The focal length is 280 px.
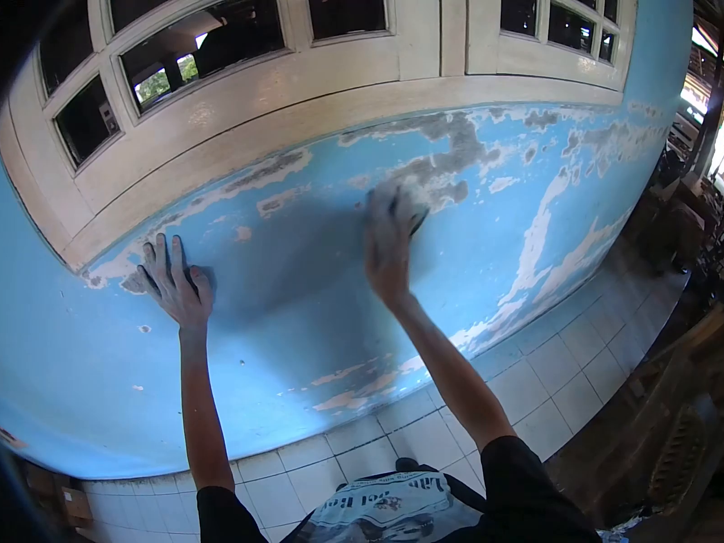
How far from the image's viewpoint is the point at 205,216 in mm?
298

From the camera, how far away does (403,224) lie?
15.23 inches

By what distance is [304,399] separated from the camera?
2.834 ft

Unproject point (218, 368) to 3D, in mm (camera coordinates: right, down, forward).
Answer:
(-328, 212, 538)

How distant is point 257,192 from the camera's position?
308 millimetres

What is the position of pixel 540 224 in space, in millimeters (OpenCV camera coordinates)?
(473, -130, 625)

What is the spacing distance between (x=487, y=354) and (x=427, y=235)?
1.257 m

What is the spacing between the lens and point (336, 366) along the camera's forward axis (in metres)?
0.762

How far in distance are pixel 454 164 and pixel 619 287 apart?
239.9 centimetres

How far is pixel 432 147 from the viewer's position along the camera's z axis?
1.149ft

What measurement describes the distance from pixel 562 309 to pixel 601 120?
4.945 feet

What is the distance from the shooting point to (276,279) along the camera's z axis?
0.428 m

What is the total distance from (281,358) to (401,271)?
387 millimetres

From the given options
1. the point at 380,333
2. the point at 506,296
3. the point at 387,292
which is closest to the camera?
the point at 387,292

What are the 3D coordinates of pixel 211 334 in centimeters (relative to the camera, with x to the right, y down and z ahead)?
(-28.1, 11.3, 45.1)

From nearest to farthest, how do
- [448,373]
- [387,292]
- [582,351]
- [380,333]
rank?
[448,373]
[387,292]
[380,333]
[582,351]

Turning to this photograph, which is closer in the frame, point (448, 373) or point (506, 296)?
point (448, 373)

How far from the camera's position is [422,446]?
3.951ft

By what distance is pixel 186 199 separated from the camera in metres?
0.270

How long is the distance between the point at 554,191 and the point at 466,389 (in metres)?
0.533

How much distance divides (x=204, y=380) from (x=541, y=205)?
2.603ft

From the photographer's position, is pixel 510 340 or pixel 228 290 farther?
pixel 510 340

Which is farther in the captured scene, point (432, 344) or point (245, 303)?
point (245, 303)
